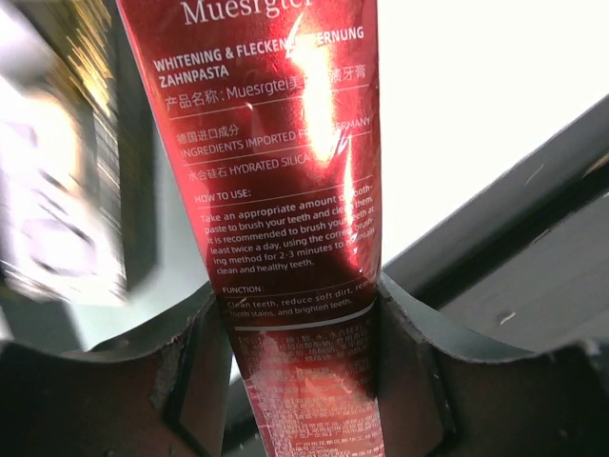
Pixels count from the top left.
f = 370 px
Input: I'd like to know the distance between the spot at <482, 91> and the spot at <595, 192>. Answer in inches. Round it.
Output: 3 inches.
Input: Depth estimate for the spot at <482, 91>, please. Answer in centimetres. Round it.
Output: 18 centimetres.
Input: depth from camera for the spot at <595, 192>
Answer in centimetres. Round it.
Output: 19 centimetres.
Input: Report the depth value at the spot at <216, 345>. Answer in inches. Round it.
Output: 4 inches.
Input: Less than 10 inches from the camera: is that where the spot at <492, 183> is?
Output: Yes.
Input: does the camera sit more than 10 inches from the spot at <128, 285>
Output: No.
